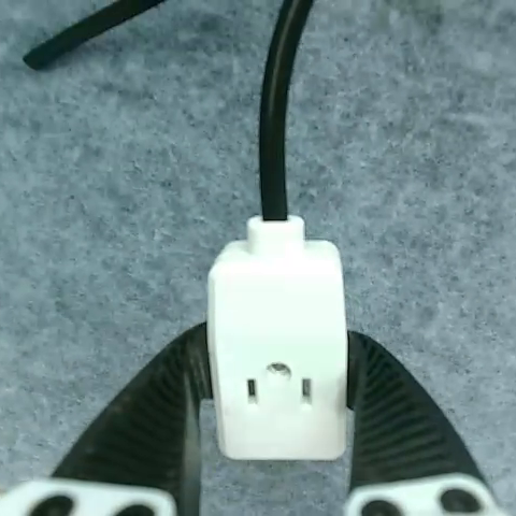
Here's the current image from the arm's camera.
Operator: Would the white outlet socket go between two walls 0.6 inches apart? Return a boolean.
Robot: False
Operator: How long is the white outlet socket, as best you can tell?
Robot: 2.3 inches
